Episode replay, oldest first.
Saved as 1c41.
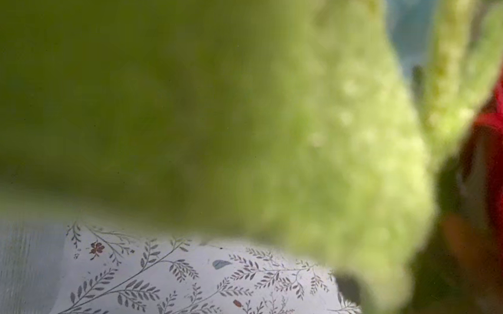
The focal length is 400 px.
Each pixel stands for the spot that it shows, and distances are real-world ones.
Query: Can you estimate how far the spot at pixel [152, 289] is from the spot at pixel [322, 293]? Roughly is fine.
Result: Roughly 20 centimetres.
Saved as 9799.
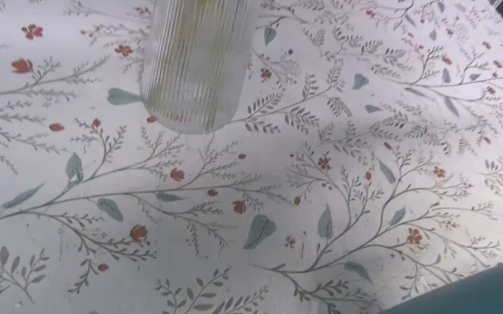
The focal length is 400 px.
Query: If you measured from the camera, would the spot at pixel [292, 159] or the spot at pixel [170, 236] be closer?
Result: The spot at pixel [170, 236].
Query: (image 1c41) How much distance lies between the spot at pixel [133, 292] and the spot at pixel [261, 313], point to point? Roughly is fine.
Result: Roughly 13 centimetres.
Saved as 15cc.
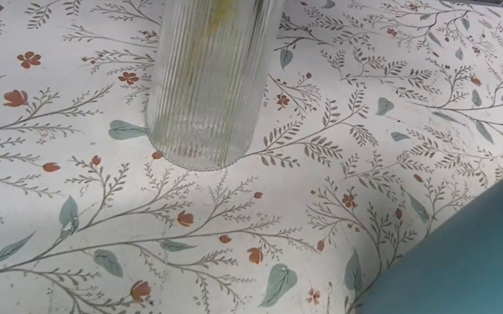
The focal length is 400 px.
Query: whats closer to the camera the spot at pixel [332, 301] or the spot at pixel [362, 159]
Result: The spot at pixel [332, 301].
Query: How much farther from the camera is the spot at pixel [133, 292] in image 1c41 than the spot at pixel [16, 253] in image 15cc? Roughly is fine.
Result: 14 centimetres.
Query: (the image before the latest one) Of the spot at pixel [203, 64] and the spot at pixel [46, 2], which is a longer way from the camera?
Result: The spot at pixel [46, 2].
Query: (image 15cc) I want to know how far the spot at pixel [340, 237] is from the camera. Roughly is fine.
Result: Roughly 31 centimetres.
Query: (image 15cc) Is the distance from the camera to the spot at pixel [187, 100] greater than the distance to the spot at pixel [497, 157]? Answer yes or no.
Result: No.
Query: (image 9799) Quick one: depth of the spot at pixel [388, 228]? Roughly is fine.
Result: Roughly 36 centimetres.
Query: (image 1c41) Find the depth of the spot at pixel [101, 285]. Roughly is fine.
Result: Roughly 40 centimetres.
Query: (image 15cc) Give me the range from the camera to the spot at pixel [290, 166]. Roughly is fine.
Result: Roughly 34 centimetres.
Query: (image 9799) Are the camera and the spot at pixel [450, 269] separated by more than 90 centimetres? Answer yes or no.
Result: No.
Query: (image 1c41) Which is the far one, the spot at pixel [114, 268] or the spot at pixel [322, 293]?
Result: The spot at pixel [322, 293].
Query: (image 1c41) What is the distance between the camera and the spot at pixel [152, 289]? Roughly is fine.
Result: Roughly 42 centimetres.
